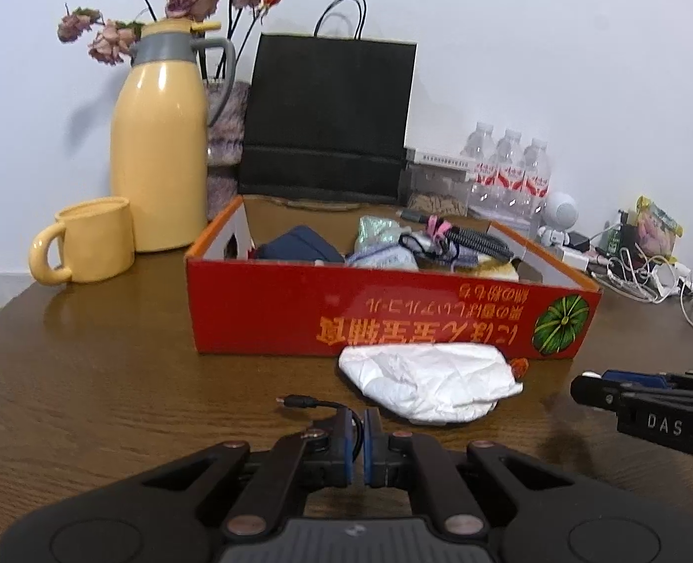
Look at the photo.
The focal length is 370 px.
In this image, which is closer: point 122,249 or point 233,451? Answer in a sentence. Of point 122,249 and point 233,451, nearest the camera position is point 233,451.
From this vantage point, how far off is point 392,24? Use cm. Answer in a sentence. The estimated depth of point 392,24 from the camera is 57.1cm.
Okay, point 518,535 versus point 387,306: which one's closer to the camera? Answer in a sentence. Comparing how far point 518,535 and point 387,306 are from the camera, the nearer is point 518,535.
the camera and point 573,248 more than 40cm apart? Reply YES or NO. YES
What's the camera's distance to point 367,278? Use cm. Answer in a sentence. From the viewpoint of this photo, point 367,278 is 23.2cm away.
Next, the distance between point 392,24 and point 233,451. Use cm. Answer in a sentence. As the crow flies, point 392,24 to point 233,451 is 73.1cm.
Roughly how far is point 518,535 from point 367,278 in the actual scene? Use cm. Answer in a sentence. The estimated distance from point 367,278 to point 518,535 is 19.1cm.
